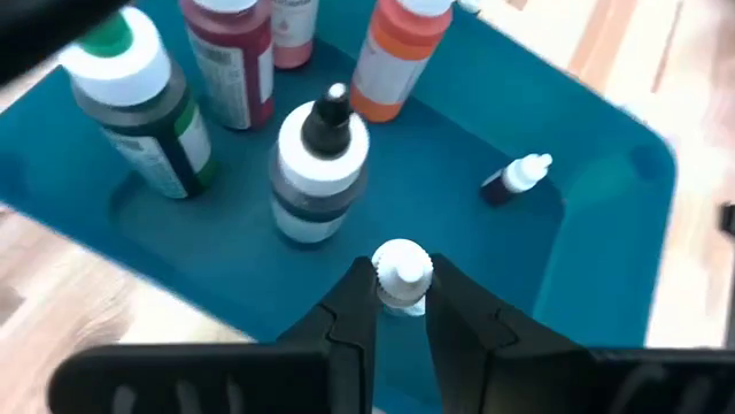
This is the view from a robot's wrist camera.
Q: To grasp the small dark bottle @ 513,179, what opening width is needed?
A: 0.018 meters
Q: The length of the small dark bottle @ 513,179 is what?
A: 0.048 meters
